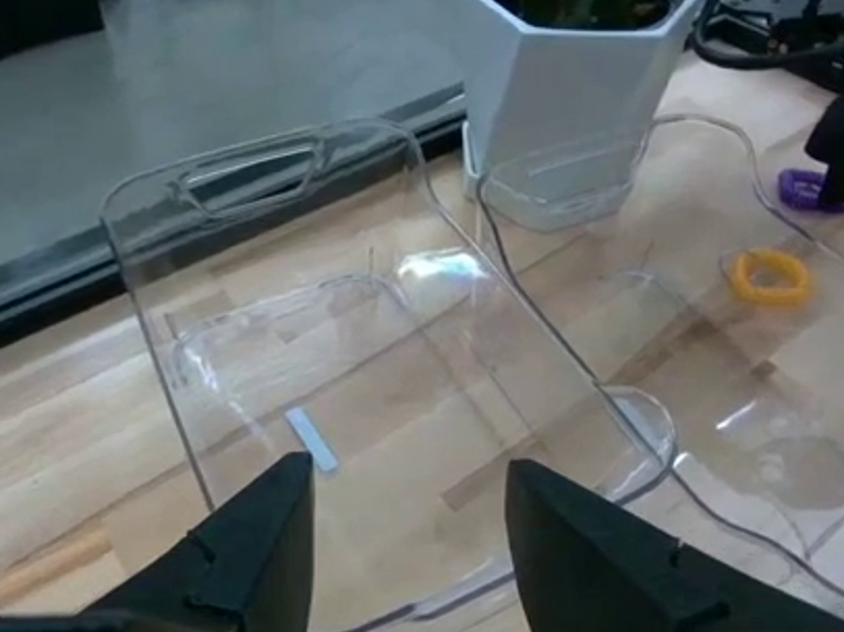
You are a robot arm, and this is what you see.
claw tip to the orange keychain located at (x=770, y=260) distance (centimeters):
44.6
